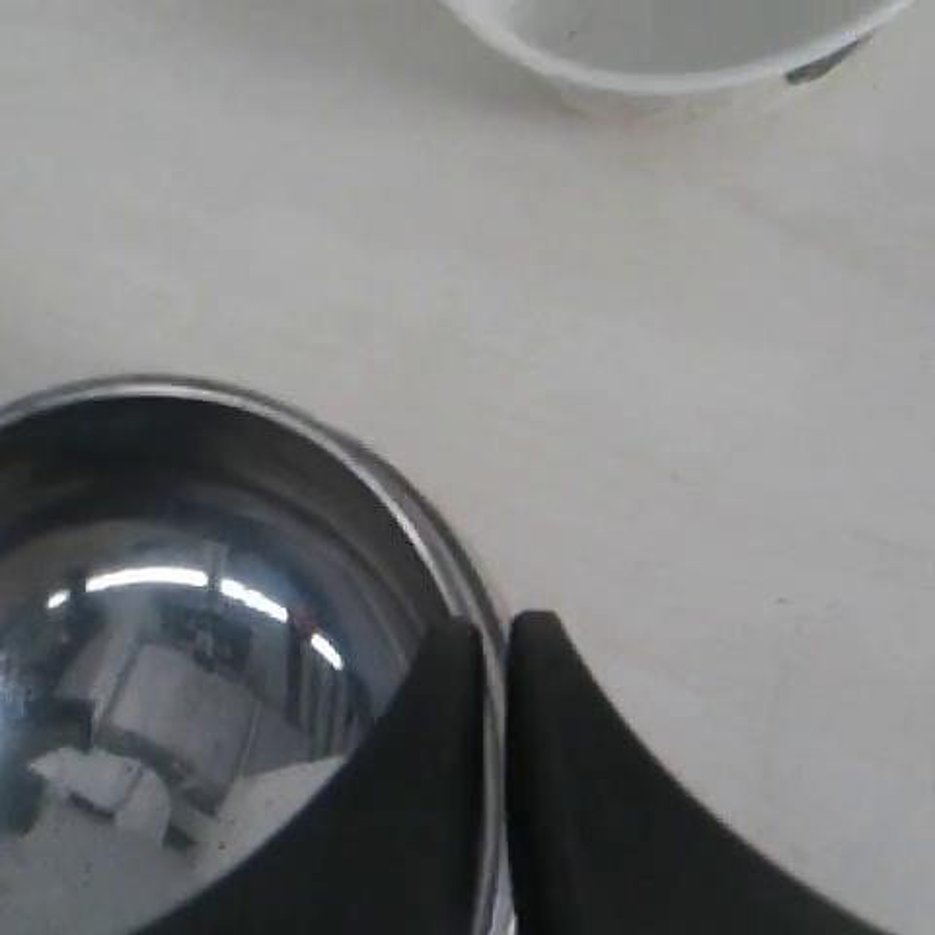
The white bowl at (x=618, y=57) sideways from the fingers: how far (inches)? Use a full sentence. With respect to the gripper tips, the lateral displacement of the white bowl is 1.5 in to the right.
remaining fingertip advance to the white bowl (inches)? Use a full sentence. The fingertips would draw even with the white bowl after a forward move of 7.4 in.
Estimate the vertical offset, in the tool frame, from the end-effector axis to the white bowl. Report lengths in inches. Use a full sentence. On the wrist cam picture, the white bowl is away from where the fingers aim, vertically, by 2.9 in up.
